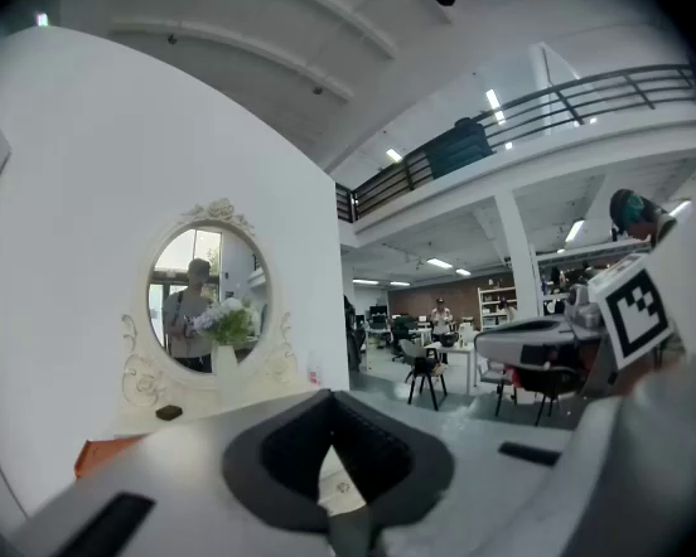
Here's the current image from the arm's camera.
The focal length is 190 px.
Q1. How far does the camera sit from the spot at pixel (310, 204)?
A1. 103.4 centimeters

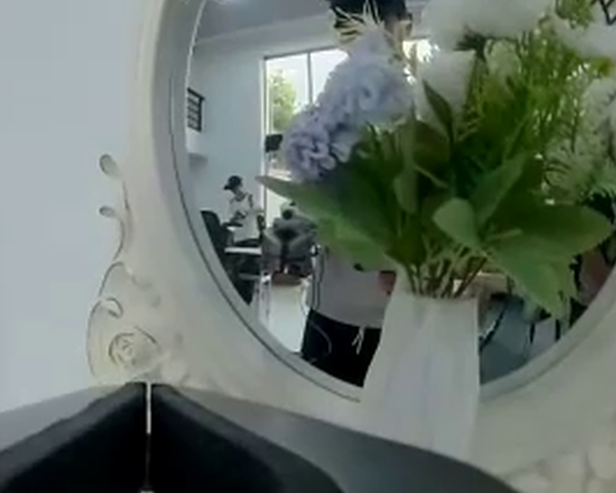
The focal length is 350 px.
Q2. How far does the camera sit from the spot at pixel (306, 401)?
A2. 30.4 centimeters

